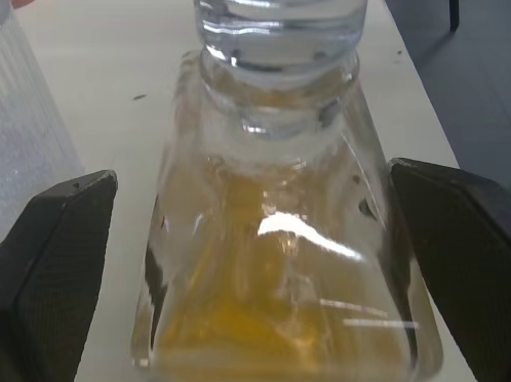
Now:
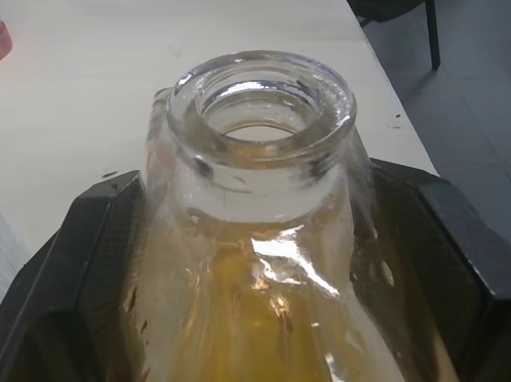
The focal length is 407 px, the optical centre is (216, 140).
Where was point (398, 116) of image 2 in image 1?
[400, 52]
